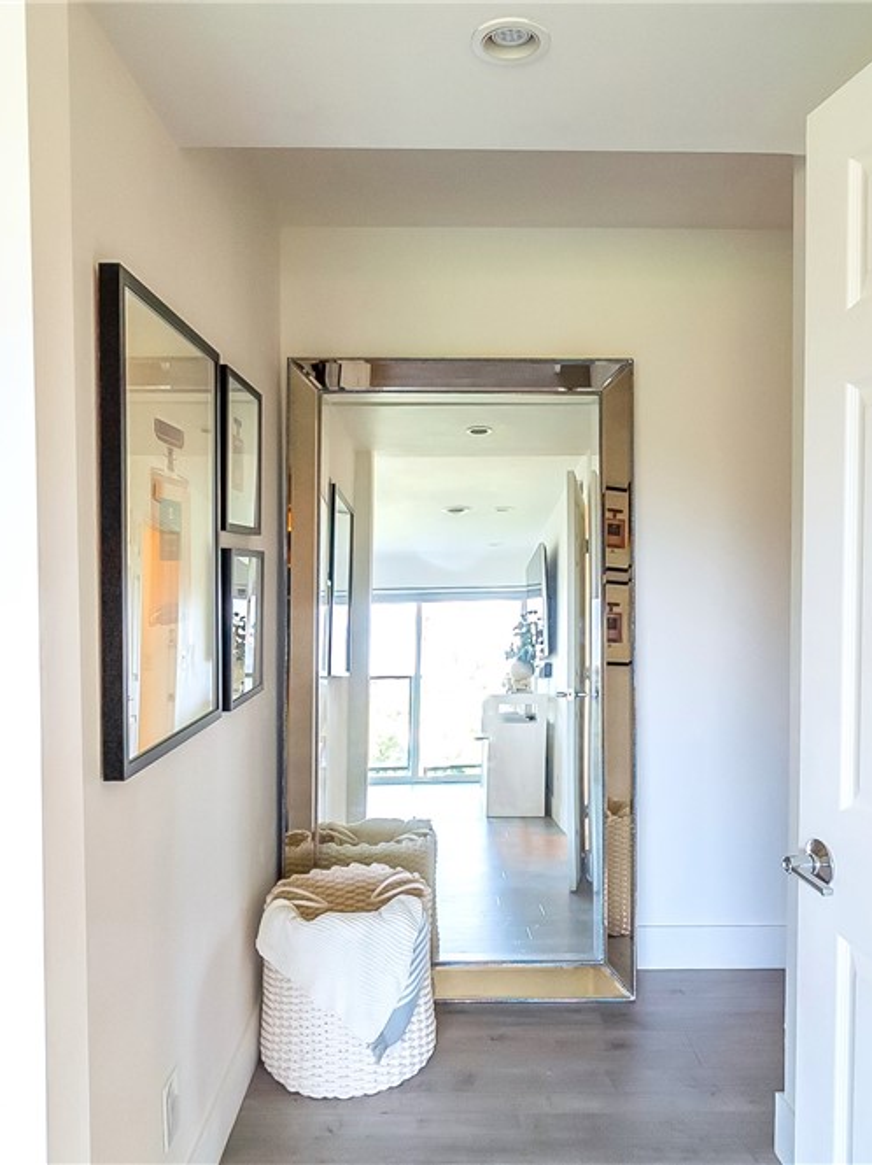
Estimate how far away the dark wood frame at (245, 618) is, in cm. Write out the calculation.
Opposite edges: (240, 548), (242, 704)
True size ≈ 35.8 cm
Size in the image = √((242 − 240)² + (704 − 548)²) = 156 px
Focal length ≈ 800 px
Depth = focal length × true size ÷ size in the image = 800 × 35.8 ÷ 156 = 183.6 cm
